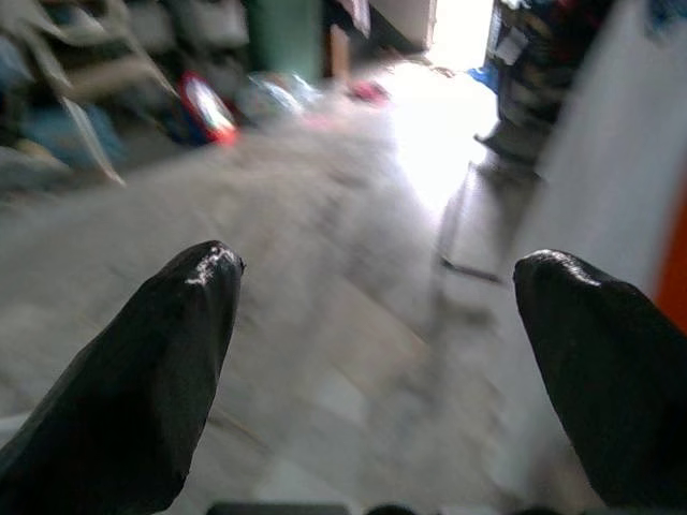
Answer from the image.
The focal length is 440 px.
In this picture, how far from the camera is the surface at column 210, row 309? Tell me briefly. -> Depth: 8.2 centimetres.
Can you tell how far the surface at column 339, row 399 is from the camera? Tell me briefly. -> Maybe 91.7 centimetres.
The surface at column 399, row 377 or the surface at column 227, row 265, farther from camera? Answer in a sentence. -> The surface at column 399, row 377, it's more distant.
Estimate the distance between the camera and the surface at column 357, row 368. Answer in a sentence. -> The depth is 97.5 centimetres.
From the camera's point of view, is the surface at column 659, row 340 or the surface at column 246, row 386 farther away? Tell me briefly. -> The surface at column 246, row 386.
